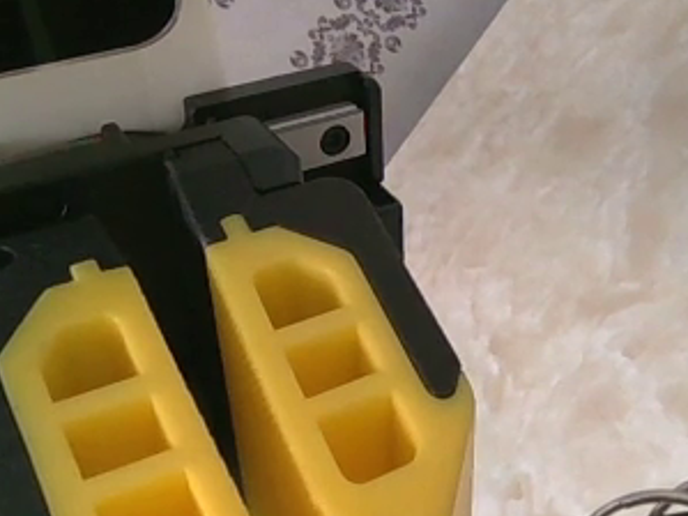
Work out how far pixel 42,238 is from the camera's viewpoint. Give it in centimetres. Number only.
13.0
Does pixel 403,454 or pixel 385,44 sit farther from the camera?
pixel 385,44
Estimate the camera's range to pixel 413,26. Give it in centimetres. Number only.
76.7
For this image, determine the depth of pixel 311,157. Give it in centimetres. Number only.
16.4
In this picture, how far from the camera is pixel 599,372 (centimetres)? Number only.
40.2
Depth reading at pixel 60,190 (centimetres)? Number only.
13.4
